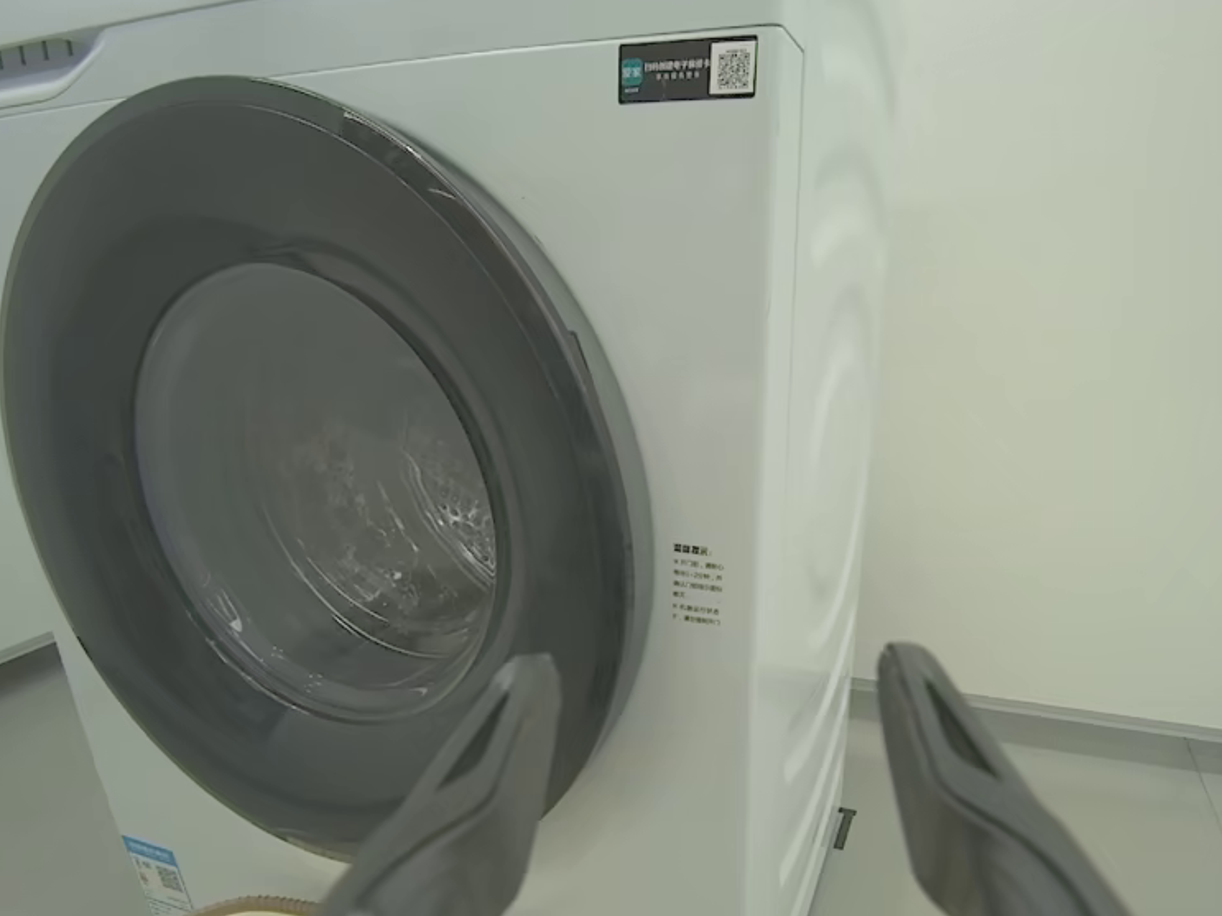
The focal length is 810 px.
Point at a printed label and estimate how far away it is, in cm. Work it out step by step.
Location: (678, 71)
Edge pixels: (619, 73), (755, 66)
Span in the image = √((755 − 619)² + (73 − 66)²) = 136 px
Actual span ≈ 6.6 cm
Depth = focal length × actual span ÷ span in the image = 810 × 6.6 ÷ 136 = 39.3 cm
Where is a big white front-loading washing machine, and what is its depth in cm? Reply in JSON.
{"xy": [421, 239], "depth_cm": 40.7}
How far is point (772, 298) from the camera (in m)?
0.399
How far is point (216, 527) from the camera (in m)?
0.599
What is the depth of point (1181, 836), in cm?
98.4
